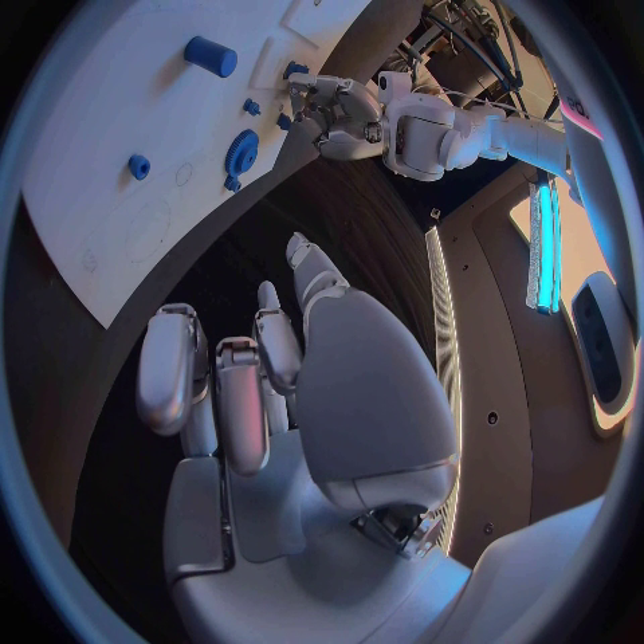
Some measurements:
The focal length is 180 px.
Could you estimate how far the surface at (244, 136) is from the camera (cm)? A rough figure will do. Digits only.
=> 17
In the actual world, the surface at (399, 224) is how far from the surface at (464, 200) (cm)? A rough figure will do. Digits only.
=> 172
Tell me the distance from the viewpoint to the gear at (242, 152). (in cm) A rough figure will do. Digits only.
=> 19
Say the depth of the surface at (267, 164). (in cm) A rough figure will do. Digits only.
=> 31
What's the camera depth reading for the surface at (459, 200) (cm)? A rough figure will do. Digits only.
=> 219
